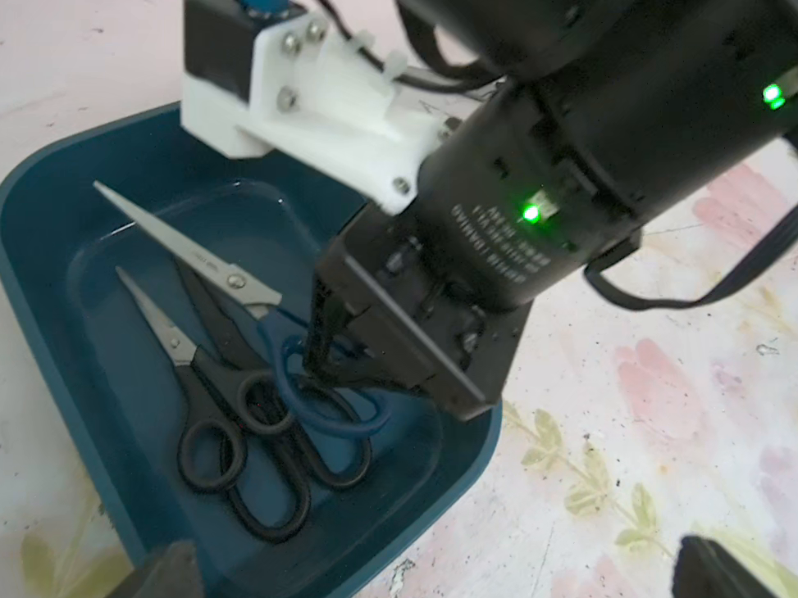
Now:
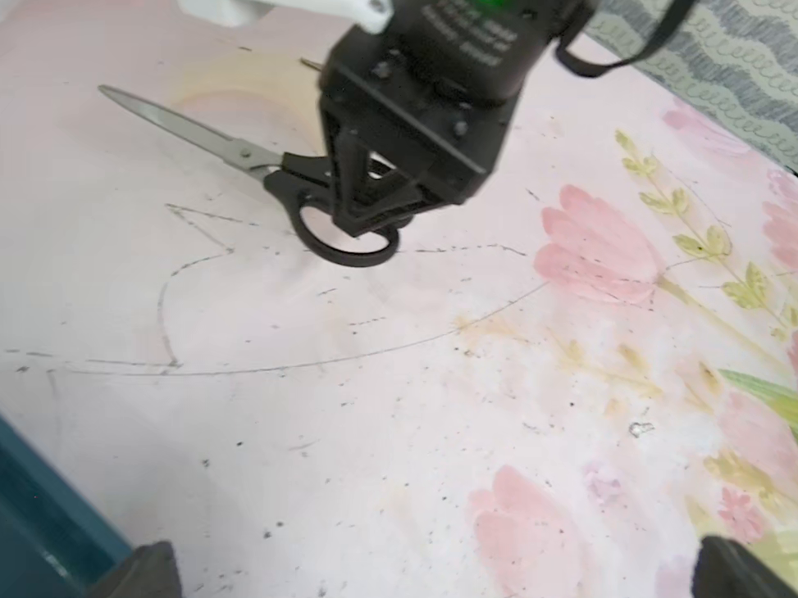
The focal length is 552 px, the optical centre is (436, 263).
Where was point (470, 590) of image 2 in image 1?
[609, 405]
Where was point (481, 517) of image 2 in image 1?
[623, 363]
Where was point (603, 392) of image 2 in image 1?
[737, 315]
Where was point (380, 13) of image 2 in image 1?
moved
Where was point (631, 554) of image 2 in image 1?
[742, 430]
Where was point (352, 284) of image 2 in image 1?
hidden
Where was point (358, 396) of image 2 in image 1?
hidden
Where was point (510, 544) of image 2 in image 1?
[644, 388]
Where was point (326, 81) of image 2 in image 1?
moved
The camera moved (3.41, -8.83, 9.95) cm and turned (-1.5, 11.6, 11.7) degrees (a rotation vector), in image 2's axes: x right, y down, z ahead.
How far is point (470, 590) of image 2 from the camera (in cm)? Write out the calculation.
In image 1: (609, 405)
Lens distortion: small, but non-square pixels can throw off triangulation
Depth ~ 26.2 cm
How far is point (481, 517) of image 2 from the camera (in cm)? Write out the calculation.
In image 1: (623, 363)
Lens distortion: small, but non-square pixels can throw off triangulation
Depth ~ 28.2 cm
